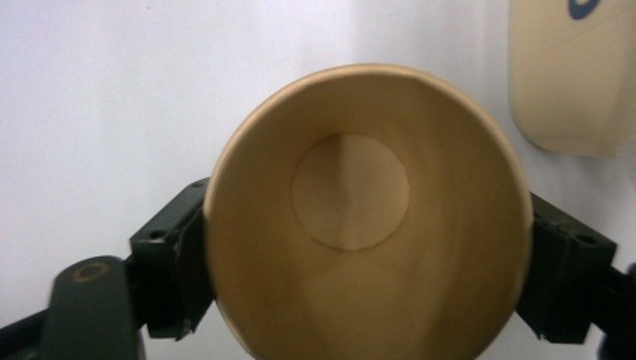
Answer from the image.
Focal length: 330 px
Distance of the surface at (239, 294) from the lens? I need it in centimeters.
It's 7.1 cm away.

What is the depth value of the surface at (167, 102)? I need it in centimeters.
15.5 cm from the camera.

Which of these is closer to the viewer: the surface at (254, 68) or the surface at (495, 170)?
I'd say the surface at (495, 170).

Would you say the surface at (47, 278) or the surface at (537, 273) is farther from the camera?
The surface at (47, 278), I'd say.

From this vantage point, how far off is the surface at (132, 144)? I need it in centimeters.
Around 15.8 cm.

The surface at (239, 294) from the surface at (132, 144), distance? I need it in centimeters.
About 12.1 cm.

